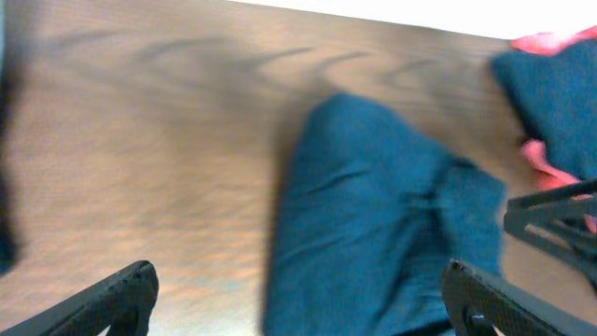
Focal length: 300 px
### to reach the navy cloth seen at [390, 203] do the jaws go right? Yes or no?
yes

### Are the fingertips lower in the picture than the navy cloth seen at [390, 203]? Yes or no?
yes

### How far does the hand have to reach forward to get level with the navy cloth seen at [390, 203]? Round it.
about 23cm

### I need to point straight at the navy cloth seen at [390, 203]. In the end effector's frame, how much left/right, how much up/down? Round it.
right 11cm, down 12cm

